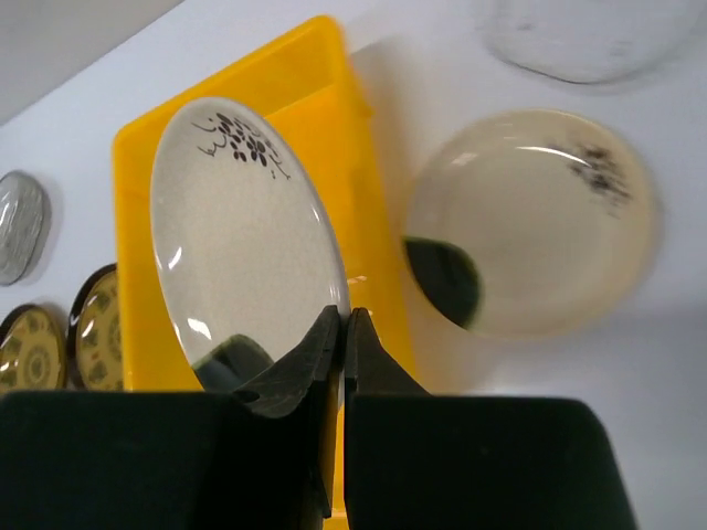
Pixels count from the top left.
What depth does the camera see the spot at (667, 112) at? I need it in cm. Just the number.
26
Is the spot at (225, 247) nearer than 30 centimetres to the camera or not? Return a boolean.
true
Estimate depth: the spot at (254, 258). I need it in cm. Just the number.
17
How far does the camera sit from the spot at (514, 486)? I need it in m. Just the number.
0.03
